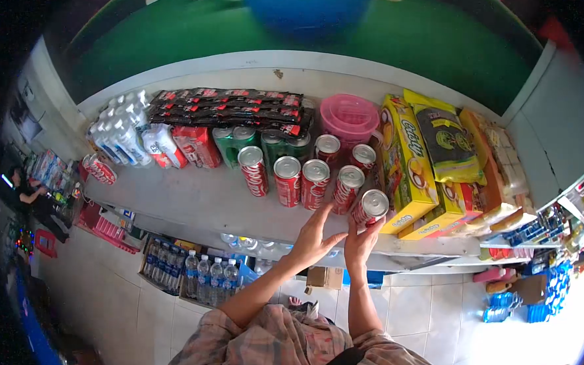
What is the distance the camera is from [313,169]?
0.40 m

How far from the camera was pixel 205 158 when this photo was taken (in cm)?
51.8

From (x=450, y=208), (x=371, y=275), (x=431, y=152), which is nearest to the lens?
(x=450, y=208)

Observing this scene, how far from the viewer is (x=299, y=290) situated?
3.879ft

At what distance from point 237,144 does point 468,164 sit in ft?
1.72

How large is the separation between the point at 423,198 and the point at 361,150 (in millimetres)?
175

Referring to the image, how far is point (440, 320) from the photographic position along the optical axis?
102.9 centimetres

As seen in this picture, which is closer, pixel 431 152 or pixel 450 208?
pixel 450 208

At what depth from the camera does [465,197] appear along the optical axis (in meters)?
0.30

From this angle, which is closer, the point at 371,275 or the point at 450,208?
the point at 450,208

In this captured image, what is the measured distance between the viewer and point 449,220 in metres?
0.32

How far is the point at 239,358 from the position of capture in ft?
0.60

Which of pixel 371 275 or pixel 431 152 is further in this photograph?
pixel 371 275

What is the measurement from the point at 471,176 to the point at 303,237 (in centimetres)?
37.7

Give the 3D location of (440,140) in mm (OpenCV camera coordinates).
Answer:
(306, -96, 334)

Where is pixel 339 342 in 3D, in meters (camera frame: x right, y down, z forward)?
(0.070, 0.246, 0.234)

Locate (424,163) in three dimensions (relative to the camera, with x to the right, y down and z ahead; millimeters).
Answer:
(258, -44, 336)

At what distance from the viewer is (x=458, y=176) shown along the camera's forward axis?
0.971ft

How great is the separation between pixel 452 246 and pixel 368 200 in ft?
1.24

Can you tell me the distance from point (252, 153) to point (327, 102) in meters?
0.21

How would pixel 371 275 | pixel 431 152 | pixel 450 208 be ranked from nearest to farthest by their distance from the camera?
pixel 450 208 < pixel 431 152 < pixel 371 275

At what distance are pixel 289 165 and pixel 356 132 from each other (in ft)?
0.59

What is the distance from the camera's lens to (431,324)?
1023mm
